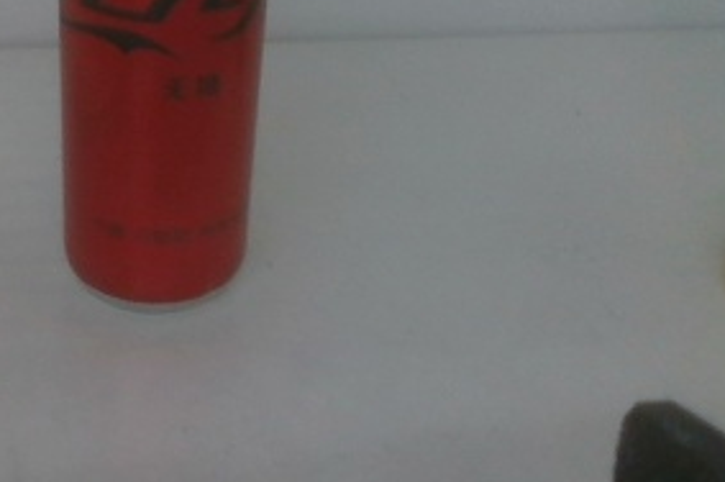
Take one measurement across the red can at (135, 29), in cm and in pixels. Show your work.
True size: about 5.3 cm
Edges: (60, 29), (262, 29)
Size in the image = 262 - 60 = 202 px
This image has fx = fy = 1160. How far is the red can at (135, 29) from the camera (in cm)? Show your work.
Distance from the camera = focal length * true size / size in the image = 1160 * 5.3 / 202 = 30.4 cm
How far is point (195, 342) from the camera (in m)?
0.342
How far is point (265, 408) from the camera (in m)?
0.319
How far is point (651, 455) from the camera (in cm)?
10.6
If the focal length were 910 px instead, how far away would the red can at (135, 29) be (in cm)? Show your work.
Distance from the camera = focal length * true size / size in the image = 910 * 5.3 / 202 = 23.9 cm
